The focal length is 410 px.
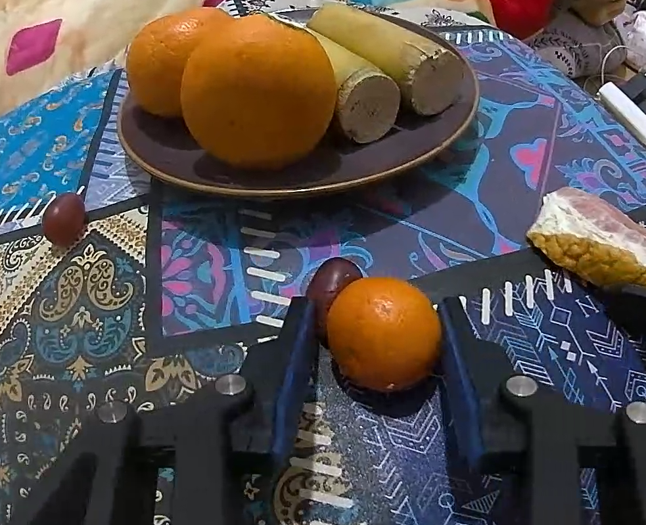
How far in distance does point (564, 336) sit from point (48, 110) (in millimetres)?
329

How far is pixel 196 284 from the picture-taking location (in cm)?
14.7

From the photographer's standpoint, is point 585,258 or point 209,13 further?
point 209,13

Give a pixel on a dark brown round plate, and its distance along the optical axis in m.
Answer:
(430,152), 0.151 m

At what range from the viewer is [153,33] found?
0.157 m

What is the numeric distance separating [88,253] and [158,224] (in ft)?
0.121

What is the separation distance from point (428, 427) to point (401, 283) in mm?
45

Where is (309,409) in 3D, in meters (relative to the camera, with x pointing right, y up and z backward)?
(-0.005, -0.045, -0.118)

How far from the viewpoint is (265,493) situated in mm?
101

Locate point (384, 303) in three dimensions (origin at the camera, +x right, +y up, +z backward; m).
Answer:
(0.016, -0.011, -0.105)

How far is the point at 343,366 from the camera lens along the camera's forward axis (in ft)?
0.361

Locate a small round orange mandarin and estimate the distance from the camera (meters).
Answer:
[384, 332], 0.101 meters

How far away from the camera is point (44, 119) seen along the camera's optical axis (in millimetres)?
222

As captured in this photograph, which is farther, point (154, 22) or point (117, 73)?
point (117, 73)

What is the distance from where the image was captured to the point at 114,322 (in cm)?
13.8

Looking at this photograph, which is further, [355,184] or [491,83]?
[491,83]

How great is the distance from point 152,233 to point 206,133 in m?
0.049

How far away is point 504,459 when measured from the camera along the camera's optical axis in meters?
0.065

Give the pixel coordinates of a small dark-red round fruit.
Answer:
(334, 280)

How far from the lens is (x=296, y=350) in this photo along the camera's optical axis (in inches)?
3.85
